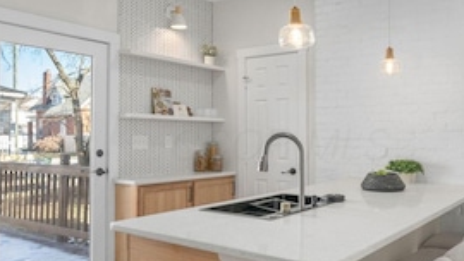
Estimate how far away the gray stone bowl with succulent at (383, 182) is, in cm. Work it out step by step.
Endpoints: (360, 184), (405, 184)
Physical size ≈ 30.7 cm
Size in the image = 405 − 360 = 45 px
Focal length ≈ 460 px
Depth = focal length × physical size ÷ size in the image = 460 × 30.7 ÷ 45 = 313.8 cm
